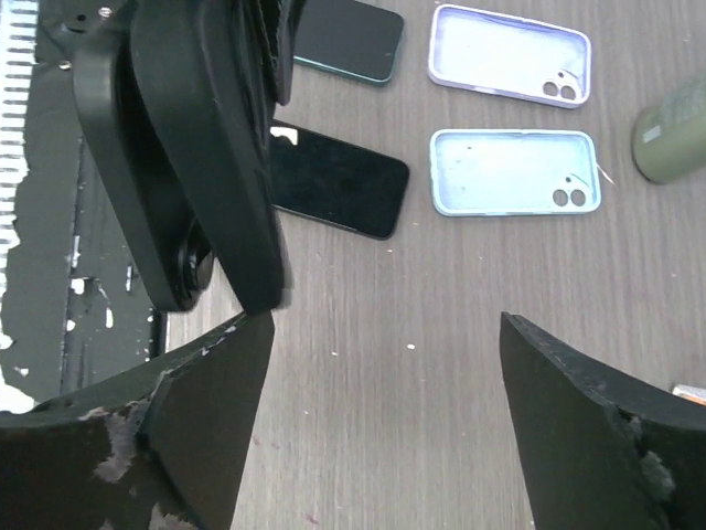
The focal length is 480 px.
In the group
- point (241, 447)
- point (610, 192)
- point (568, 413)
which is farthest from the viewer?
point (610, 192)

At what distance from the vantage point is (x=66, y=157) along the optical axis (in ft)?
1.28

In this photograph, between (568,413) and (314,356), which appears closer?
(568,413)

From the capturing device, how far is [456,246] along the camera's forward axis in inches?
15.84

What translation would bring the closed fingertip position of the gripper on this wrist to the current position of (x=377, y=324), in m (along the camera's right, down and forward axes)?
(0.011, 0.031, 0.240)

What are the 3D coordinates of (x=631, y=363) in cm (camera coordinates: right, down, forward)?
(24.5, 8.7, 39.7)

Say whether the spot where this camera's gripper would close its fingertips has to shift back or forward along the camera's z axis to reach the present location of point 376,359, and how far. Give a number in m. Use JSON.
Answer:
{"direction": "forward", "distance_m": 0.236}

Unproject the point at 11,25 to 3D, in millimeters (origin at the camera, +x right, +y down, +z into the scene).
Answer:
(-270, -190, 401)

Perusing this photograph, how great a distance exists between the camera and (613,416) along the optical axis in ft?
0.23

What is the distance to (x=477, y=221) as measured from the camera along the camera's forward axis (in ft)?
1.33

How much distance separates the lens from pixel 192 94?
8.7 centimetres

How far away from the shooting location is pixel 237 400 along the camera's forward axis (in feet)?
0.40

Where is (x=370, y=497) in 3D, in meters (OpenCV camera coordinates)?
(0.014, 0.181, 0.369)

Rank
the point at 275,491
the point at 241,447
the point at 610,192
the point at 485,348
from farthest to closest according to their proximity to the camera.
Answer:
the point at 610,192
the point at 485,348
the point at 275,491
the point at 241,447

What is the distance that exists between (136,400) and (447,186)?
1.175 ft

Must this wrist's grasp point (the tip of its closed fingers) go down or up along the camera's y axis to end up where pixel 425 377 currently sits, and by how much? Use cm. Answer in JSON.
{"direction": "down", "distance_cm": 7.4}

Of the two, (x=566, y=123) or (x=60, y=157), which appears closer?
(x=60, y=157)

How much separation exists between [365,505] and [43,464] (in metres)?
0.35

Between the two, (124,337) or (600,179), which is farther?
(600,179)

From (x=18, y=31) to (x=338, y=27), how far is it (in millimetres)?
254

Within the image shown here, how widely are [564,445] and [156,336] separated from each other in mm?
347

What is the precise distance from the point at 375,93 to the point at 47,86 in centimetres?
26.1

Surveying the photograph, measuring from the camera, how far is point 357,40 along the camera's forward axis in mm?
416

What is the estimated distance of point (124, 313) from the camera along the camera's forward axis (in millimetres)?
377

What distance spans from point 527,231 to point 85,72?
379 mm

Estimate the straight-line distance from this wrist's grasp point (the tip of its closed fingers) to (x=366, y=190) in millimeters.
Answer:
261

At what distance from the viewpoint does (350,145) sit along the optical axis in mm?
402
